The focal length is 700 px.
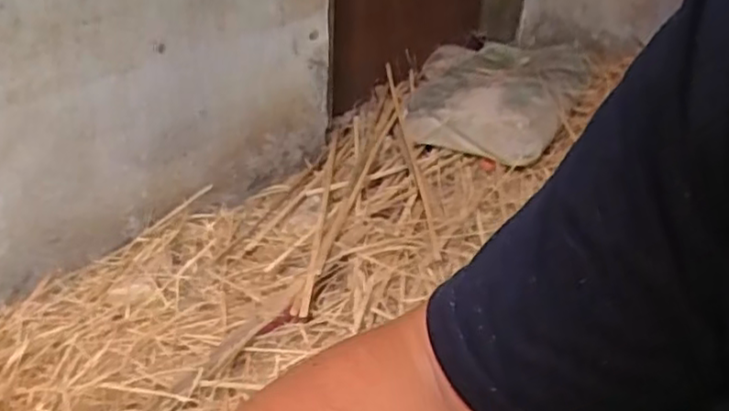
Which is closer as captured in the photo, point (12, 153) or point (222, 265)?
point (12, 153)

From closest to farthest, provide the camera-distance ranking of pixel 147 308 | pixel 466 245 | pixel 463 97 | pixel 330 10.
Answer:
pixel 147 308
pixel 466 245
pixel 330 10
pixel 463 97

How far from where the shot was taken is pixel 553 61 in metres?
1.71

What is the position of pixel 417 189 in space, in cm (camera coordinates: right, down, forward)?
(10.2, -3.1, 135.0)

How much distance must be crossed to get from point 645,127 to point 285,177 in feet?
3.77

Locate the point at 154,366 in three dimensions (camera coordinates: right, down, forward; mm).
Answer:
(-284, 218, 955)

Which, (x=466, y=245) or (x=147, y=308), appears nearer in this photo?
(x=147, y=308)

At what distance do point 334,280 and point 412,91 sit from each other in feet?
2.47

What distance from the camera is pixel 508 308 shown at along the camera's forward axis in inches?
11.37

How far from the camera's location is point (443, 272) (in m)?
1.11

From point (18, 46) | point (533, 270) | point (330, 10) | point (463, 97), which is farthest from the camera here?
point (463, 97)

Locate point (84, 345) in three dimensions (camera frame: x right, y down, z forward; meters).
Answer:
(-0.389, 0.195, 0.982)

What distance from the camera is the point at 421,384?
30.7cm

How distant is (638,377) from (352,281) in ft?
2.71

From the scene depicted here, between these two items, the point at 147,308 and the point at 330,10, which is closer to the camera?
the point at 147,308

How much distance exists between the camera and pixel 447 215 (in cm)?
127.1

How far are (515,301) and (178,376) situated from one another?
703 mm

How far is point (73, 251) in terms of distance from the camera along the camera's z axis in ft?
3.52

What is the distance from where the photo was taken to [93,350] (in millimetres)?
983

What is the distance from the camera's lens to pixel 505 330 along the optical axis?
0.949 ft

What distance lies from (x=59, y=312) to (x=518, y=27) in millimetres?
1317

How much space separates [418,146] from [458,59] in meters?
0.36

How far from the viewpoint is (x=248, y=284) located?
111.4 cm
